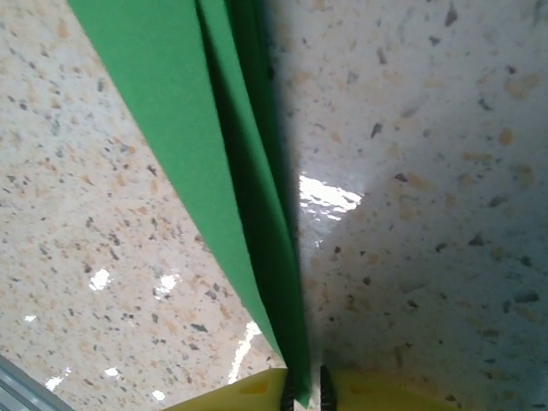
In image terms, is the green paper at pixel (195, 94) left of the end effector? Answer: Yes.
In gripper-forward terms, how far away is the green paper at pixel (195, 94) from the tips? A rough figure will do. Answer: Roughly 1 cm ahead of the tips.
